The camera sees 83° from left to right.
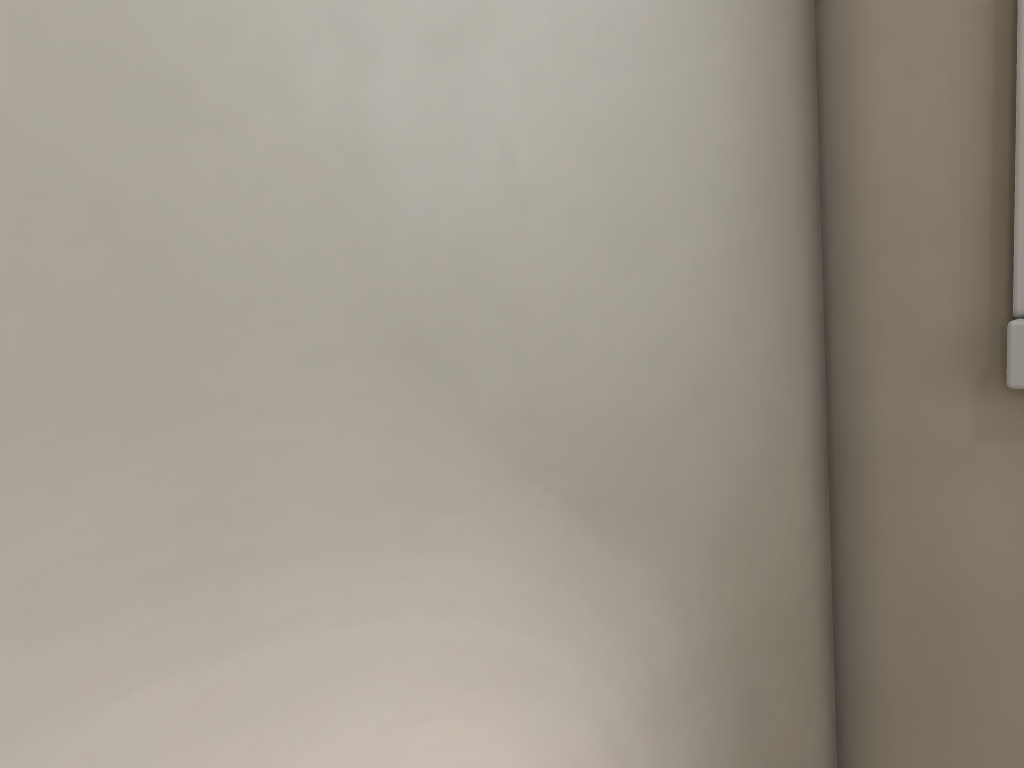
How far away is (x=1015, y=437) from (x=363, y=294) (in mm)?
409

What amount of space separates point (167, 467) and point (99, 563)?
1.38 inches

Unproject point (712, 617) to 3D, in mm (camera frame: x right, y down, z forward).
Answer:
(134, 156, 384)

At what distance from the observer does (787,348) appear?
0.421m

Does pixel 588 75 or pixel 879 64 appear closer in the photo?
pixel 588 75

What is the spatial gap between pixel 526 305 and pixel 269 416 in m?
0.128

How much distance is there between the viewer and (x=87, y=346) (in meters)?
0.181

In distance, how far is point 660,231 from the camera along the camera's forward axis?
33.4 centimetres

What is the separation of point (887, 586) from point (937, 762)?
0.442 feet

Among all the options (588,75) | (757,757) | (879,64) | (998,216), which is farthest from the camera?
(757,757)

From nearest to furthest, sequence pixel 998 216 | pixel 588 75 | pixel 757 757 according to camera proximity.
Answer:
pixel 588 75 → pixel 998 216 → pixel 757 757

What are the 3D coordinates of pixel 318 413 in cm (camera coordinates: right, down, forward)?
(-7.5, 1.1, 22.4)

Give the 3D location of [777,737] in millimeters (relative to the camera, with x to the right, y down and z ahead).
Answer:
(204, 271, 442)

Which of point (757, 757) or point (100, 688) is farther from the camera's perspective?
point (757, 757)

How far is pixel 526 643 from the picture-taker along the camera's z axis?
29.1 cm

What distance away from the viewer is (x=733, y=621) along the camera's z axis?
1.308 feet

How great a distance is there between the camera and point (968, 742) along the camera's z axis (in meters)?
0.417

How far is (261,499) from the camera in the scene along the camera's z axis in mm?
213

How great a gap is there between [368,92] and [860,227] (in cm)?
36.3

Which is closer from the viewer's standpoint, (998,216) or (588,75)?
(588,75)

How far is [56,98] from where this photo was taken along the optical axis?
173 mm

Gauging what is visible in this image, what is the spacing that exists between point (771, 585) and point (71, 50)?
481mm

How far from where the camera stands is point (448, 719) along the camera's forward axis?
0.266 meters
